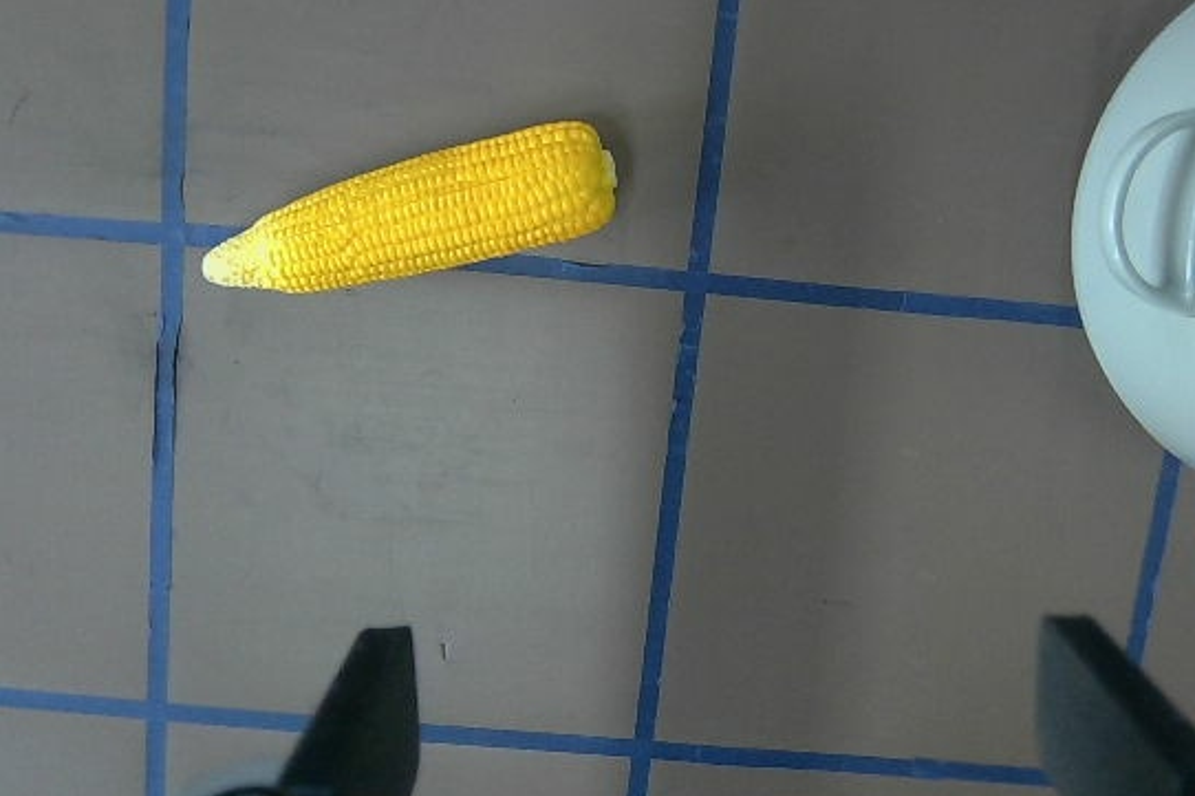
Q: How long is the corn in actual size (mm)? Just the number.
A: 186
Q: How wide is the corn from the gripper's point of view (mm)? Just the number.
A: 47
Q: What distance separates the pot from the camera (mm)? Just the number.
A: 353
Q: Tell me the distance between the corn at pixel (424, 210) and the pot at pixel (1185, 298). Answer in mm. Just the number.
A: 288
